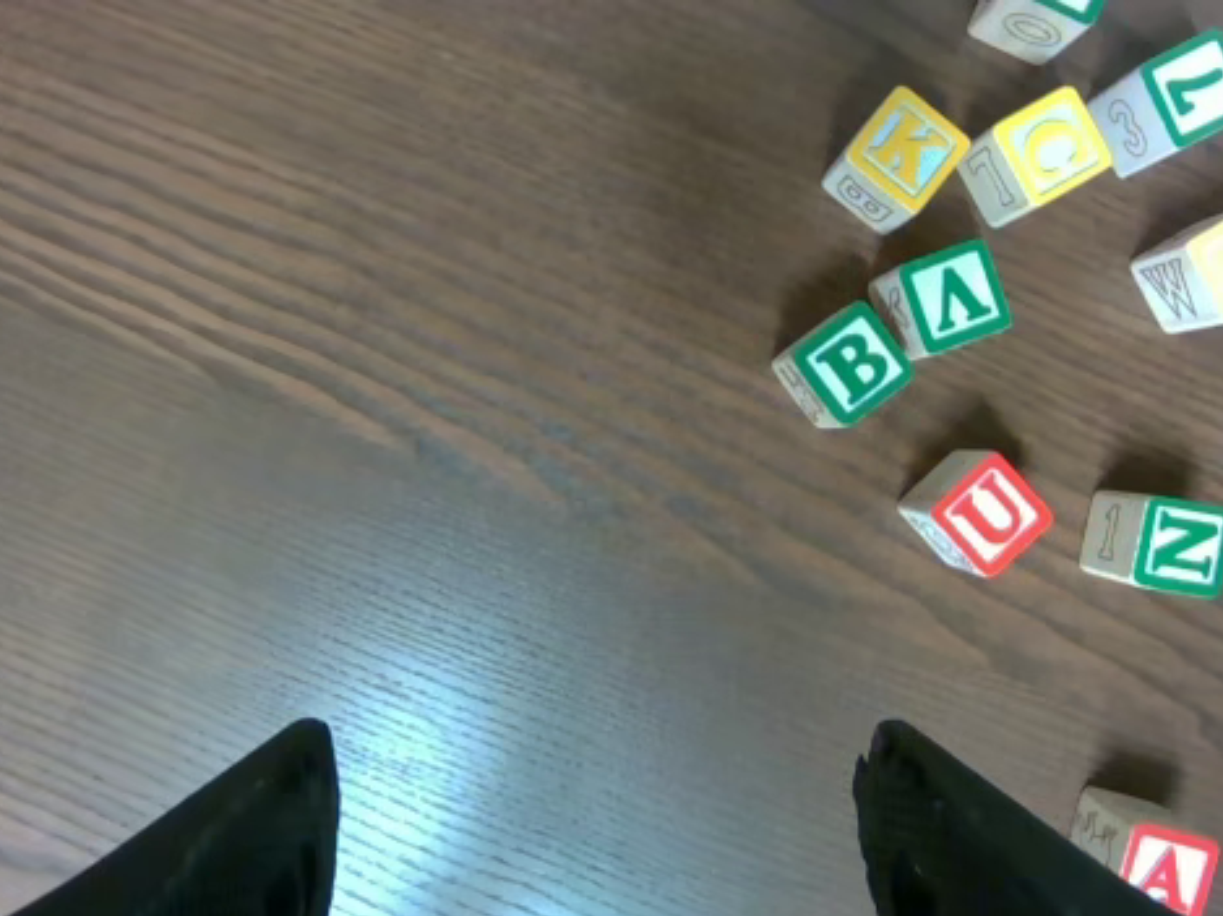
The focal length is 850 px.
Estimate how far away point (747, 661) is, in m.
0.303
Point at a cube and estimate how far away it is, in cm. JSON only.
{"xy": [979, 512], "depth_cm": 27.0}
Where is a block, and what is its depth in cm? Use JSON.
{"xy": [908, 147], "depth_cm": 26.6}
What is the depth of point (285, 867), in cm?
8.1
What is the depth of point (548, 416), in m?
0.299
